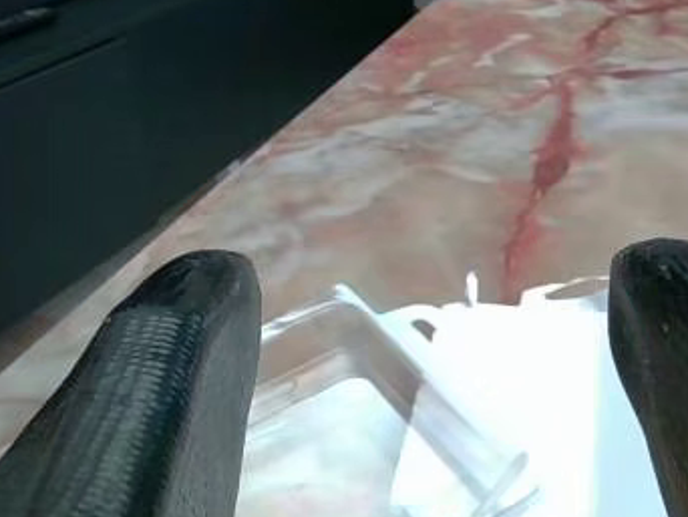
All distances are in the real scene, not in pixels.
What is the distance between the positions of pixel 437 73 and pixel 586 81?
0.091 metres

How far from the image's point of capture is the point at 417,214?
1.171 feet

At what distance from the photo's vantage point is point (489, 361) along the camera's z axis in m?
0.250

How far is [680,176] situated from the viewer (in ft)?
1.216

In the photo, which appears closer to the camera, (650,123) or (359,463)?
(359,463)

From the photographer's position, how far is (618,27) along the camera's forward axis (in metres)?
0.566

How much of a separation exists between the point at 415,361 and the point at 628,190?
16.8 centimetres

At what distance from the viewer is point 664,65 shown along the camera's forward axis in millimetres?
497

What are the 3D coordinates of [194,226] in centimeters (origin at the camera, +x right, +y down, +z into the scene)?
(-6.5, -1.4, 35.8)

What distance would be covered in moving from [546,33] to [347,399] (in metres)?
0.397

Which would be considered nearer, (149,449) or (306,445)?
(149,449)

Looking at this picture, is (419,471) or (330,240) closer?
(419,471)

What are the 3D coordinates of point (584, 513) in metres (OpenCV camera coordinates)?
(0.060, 0.063, 0.203)

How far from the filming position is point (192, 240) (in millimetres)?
347

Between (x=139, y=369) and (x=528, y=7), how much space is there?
2.004ft

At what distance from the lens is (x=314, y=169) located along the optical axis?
40.1 centimetres

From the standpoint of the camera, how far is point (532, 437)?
22.3 centimetres
